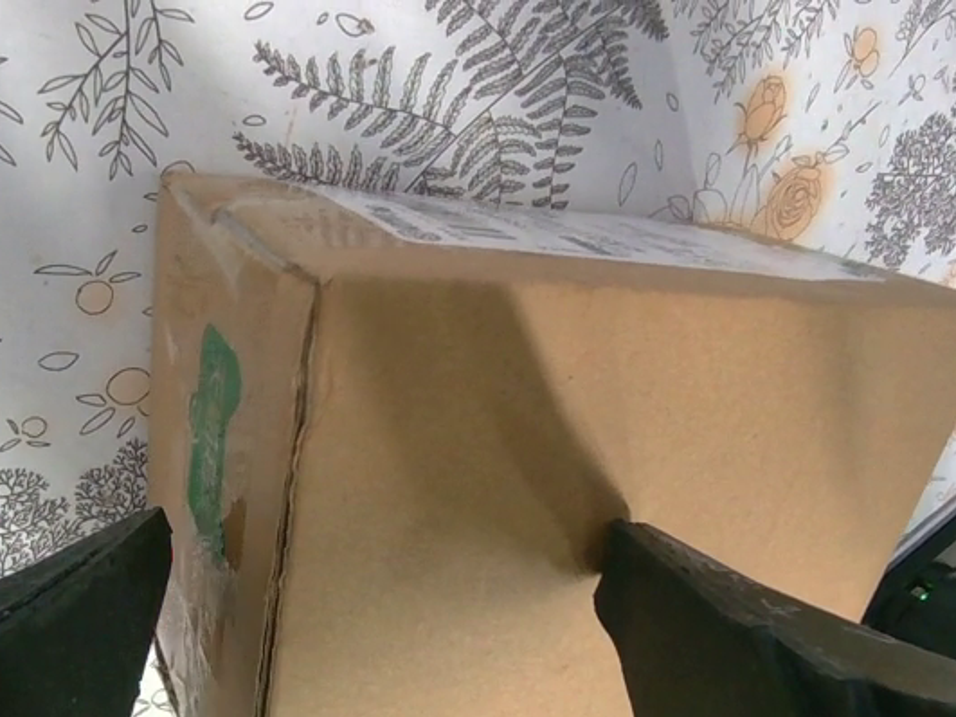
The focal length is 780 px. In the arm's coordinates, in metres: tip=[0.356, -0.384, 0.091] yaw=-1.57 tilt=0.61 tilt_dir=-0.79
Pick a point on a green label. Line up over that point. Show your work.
Green label: at (218, 388)
Spot straight below the gripper: (383, 537)
Gap right in the picture: about -0.025 m
Gap up in the picture: about 0.030 m
Picture right, in the arm's axes = (cos(yaw), sin(yaw)) = (cos(-1.57), sin(-1.57)) = (0.001, -1.000)
Picture up, in the arm's axes = (-sin(yaw), cos(yaw)) = (1.000, 0.001)
Move = gap right * picture right + gap up * picture up = -0.025 * (0.001, -1.000) + 0.030 * (1.000, 0.001) = (0.030, 0.025) m
New position = tip + move = (0.356, -0.384) + (0.030, 0.025) = (0.386, -0.359) m
Distance to move = sqrt(0.030^2 + 0.025^2) = 0.039 m
Lined up to begin with (within 0.02 m)? 0.039 >= 0.02, so no
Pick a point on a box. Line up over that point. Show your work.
Box: at (461, 379)
Spot straight below the gripper: (383, 537)
Gap right in the picture: about 0.003 m
Gap up in the picture: about 0.040 m
Picture right, in the arm's axes = (cos(yaw), sin(yaw)) = (cos(-1.57), sin(-1.57)) = (0.001, -1.000)
Picture up, in the arm's axes = (-sin(yaw), cos(yaw)) = (1.000, 0.001)
Move = gap right * picture right + gap up * picture up = 0.003 * (0.001, -1.000) + 0.040 * (1.000, 0.001) = (0.040, -0.003) m
New position = tip + move = (0.356, -0.384) + (0.040, -0.003) = (0.396, -0.387) m
Distance to move = sqrt(0.040^2 + (-0.003)^2) = 0.040 m
Lined up to begin with (within 0.02 m)? 0.040 >= 0.02, so no
